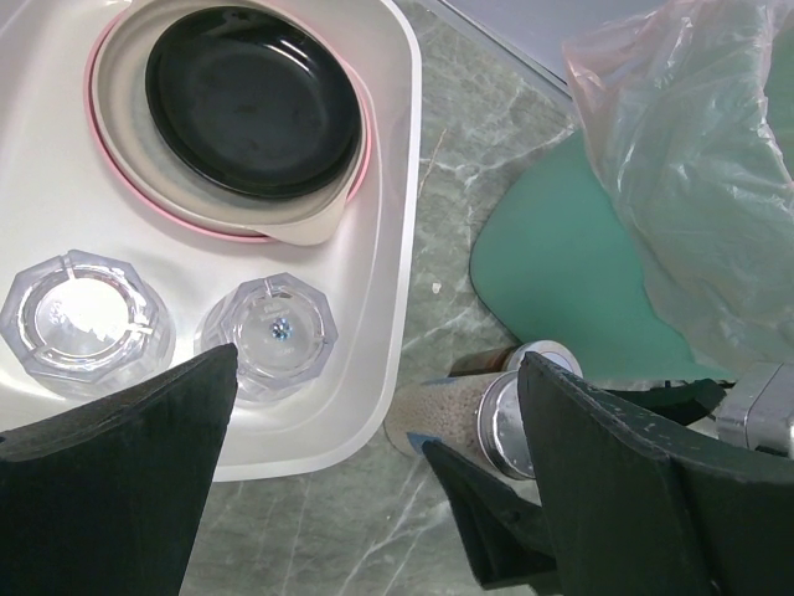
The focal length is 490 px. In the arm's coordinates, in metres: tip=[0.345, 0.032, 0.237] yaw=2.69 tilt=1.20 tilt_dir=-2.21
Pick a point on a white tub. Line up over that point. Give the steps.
White tub: at (387, 224)
Spot straight below the gripper: (280, 393)
Error right in the image ≈ 0.072 m
Error up in the image ≈ 0.126 m
Image right, in the arm's axes = (cos(yaw), sin(yaw)) = (cos(2.69), sin(2.69)) = (-0.900, 0.436)
Image up, in the arm's axes = (-sin(yaw), cos(yaw)) = (-0.436, -0.900)
Move = error right · image right + error up · image up = 0.072 · (-0.900, 0.436) + 0.126 · (-0.436, -0.900) = (-0.120, -0.082) m
New position = tip + move = (0.345, 0.032) + (-0.120, -0.082) = (0.225, -0.050) m
Distance to move = √((-0.120)² + (-0.082)²) = 0.145 m
Lined up before moving (within 0.02 m)? 0.145 ≥ 0.02, so no
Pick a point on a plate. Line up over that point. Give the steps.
Plate: at (310, 224)
Spot straight below the gripper: (280, 393)
Error right in the image ≈ 0.020 m
Error up in the image ≈ 0.123 m
Image right, in the arm's axes = (cos(yaw), sin(yaw)) = (cos(2.69), sin(2.69)) = (-0.900, 0.436)
Image up, in the arm's axes = (-sin(yaw), cos(yaw)) = (-0.436, -0.900)
Move = error right · image right + error up · image up = 0.020 · (-0.900, 0.436) + 0.123 · (-0.436, -0.900) = (-0.072, -0.102) m
New position = tip + move = (0.345, 0.032) + (-0.072, -0.102) = (0.273, -0.070) m
Distance to move = √((-0.072)² + (-0.102)²) = 0.125 m
Lined up before moving (within 0.02 m)? 0.125 ≥ 0.02, so no
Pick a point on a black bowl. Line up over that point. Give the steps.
Black bowl: at (254, 99)
Spot straight below the gripper: (280, 393)
Error right in the image ≈ -0.026 m
Error up in the image ≈ 0.215 m
Image right, in the arm's axes = (cos(yaw), sin(yaw)) = (cos(2.69), sin(2.69)) = (-0.900, 0.436)
Image up, in the arm's axes = (-sin(yaw), cos(yaw)) = (-0.436, -0.900)
Move = error right · image right + error up · image up = -0.026 · (-0.900, 0.436) + 0.215 · (-0.436, -0.900) = (-0.070, -0.205) m
New position = tip + move = (0.345, 0.032) + (-0.070, -0.205) = (0.275, -0.173) m
Distance to move = √((-0.070)² + (-0.205)²) = 0.217 m
Lined up before moving (within 0.02 m)? 0.217 ≥ 0.02, so no
